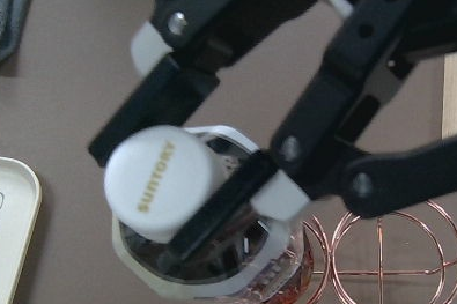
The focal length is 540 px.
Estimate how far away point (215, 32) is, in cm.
15.9
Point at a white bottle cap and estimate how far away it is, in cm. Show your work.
Position in the image: (162, 173)
Edges: (119, 219), (196, 136)
Apparent size = sqrt((196 - 119)**2 + (219 - 136)**2) = 113 px
Real size ~ 3.6 cm
Distance from the camera = focal length * real size / apparent size = 540 * 3.6 / 113 = 17.2 cm
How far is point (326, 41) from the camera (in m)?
0.521
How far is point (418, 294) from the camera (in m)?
0.470
